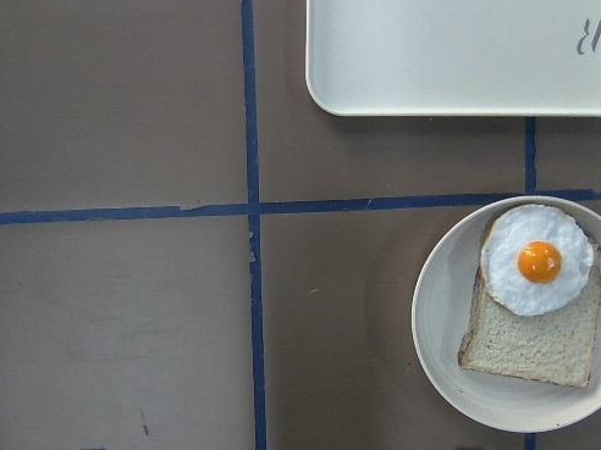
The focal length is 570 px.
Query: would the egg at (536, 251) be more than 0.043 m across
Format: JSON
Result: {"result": true}
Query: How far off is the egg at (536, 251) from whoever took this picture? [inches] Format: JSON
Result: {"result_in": 18.1}
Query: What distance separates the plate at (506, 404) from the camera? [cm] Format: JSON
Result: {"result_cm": 49.1}
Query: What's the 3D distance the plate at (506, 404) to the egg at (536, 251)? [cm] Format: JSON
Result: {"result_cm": 13.7}
